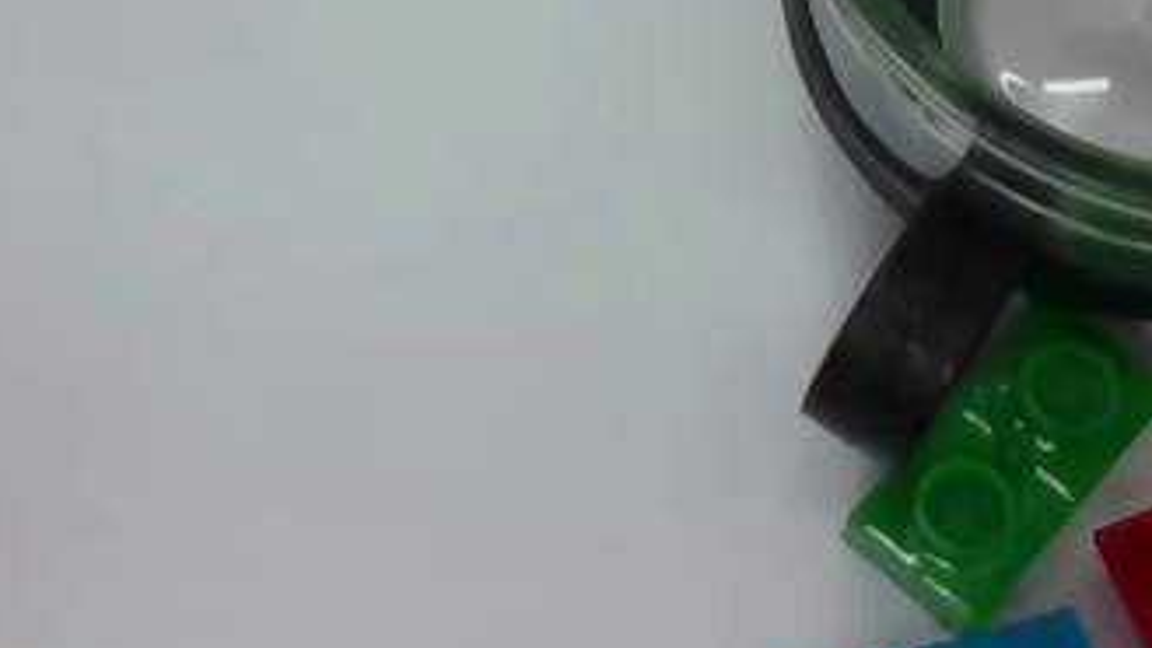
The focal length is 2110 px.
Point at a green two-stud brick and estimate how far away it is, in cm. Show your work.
Position in the image: (1048, 411)
Edge pixels: (903, 587), (1105, 341)
Size in pixels = √((1105 - 903)² + (587 - 341)²) = 318 px
Real size ≈ 3.1 cm
Depth = focal length × real size / size in pixels = 2110 × 3.1 / 318 = 20.6 cm
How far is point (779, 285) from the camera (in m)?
0.223
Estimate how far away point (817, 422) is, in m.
0.207
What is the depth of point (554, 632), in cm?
21.4
